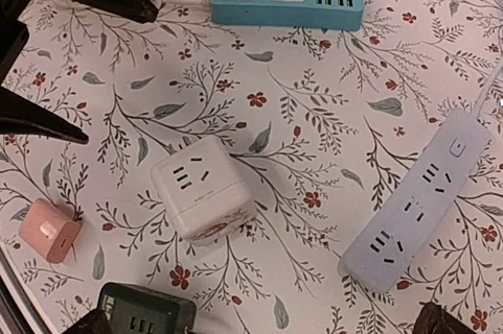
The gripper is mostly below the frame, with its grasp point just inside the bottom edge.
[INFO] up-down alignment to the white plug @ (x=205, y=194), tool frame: down: 1.5 inches
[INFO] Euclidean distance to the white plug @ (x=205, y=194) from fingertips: 5.7 inches
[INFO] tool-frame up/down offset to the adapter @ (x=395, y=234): down: 2.8 inches
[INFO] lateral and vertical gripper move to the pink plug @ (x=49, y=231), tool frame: left: 6.8 inches, then down: 3.3 inches
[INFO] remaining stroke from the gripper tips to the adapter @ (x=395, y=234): 5.1 inches
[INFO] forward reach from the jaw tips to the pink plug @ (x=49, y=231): 5.6 inches
